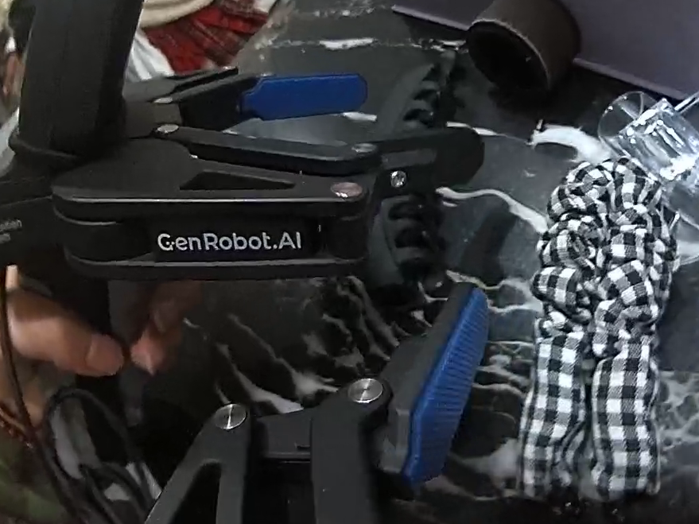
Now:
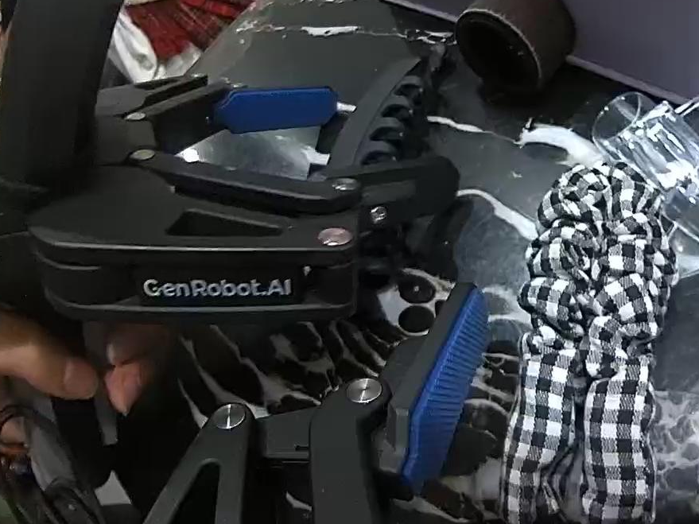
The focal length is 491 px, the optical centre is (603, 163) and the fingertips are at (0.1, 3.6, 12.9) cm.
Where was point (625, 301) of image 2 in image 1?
[627, 285]
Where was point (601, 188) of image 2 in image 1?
[605, 182]
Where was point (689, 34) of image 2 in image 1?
[686, 33]
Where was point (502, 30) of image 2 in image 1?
[510, 38]
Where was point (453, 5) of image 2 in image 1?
[463, 14]
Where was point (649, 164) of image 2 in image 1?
[651, 159]
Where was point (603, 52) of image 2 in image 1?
[607, 53]
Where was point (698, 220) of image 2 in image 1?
out of view
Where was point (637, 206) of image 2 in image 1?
[638, 198]
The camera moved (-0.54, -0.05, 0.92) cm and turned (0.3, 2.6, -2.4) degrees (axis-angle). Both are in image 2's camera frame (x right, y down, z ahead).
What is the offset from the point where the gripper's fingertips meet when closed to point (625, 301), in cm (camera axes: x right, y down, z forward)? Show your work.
Same point in image 1: (627, 285)
Lens distortion: small
With the camera's turn undone = (627, 285) rotated by (-0.3, -2.6, 2.4) degrees = (600, 288)
Disparity in x = 600 - 625 = -25 px
Pixels from centre = 600 - 603 = -3 px
Depth = (focal length × move right - pixels from centre × move ahead) / disparity = (491 × (-0.54) - (-3) × 0.92) / (-25) = (-265.14 - (-2.76)) / (-25) = -262.38 / (-25) = 10.5 cm
Right of the camera = (x - centre x) × depth / focal length = (625 - 603) × 10.5 / 491 = 0.5 cm
Down from the camera = (y - centre y) × depth / focal length = (301 - 163) × 10.5 / 491 = 3.0 cm
Offset = (right, down, depth) - fingertips = (0.5, 3.0, 10.5) - (0.1, 3.6, 12.9) = (0.4, -0.6, -2.4) cm
If I closed now, would that point be between the fingertips? maybe
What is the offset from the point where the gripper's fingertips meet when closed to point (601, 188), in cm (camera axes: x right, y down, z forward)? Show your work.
Same point in image 1: (605, 182)
Lens distortion: small
With the camera's turn undone = (605, 182) rotated by (-0.3, -2.6, 2.4) degrees = (582, 184)
Disparity in x = 582 - 601 = -19 px
Pixels from centre = 582 - 603 = -21 px
Depth = (focal length × move right - pixels from centre × move ahead) / disparity = (491 × (-0.54) - (-21) × 0.92) / (-19) = (-265.14 - (-19.32)) / (-19) = -245.82 / (-19) = 12.9 cm
Right of the camera = (x - centre x) × depth / focal length = (601 - 603) × 12.9 / 491 = -0.1 cm
Down from the camera = (y - centre y) × depth / focal length = (188 - 163) × 12.9 / 491 = 0.7 cm
Offset = (right, down, depth) - fingertips = (-0.1, 0.7, 12.9) - (0.1, 3.6, 12.9) = (-0.2, -2.9, 0.0) cm
If I closed now, would that point be between the fingertips? no
